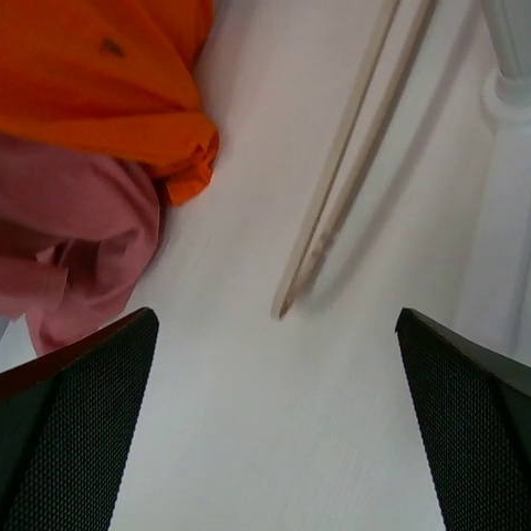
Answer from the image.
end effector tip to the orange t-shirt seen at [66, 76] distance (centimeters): 29.9
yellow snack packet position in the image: Not in frame
